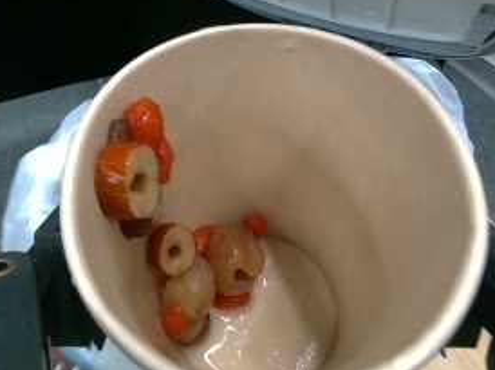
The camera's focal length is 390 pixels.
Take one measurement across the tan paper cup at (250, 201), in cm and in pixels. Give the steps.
Physical size: about 7.4 cm
Edges: (63, 203), (483, 199)
Size in the image = sqrt((483 - 63)^2 + (203 - 199)^2) = 420 px
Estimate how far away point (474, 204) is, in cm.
6.9
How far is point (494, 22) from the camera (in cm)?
15.7
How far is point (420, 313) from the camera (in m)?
0.07
